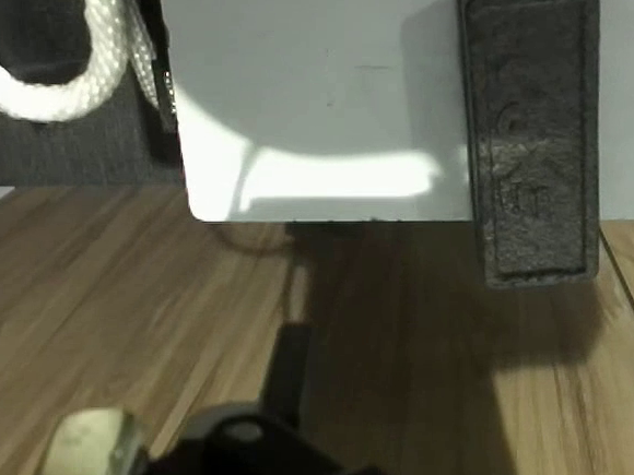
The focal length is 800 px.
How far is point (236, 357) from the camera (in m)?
0.810
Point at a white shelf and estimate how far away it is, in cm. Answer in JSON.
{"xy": [310, 113], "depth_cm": 35.0}
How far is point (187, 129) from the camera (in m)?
0.360
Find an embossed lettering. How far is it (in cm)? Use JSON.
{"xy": [528, 199], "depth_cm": 34.2}
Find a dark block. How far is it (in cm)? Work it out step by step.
Position in the image: (537, 36)
Endpoints: (467, 132), (597, 128)
Apparent span = √((597 - 467)² + (132 - 128)²) = 130 px
True span ≈ 5.3 cm
Depth = focal length · true span / apparent span = 800 · 5.3 / 130 = 32.6 cm
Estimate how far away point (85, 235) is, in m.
1.149
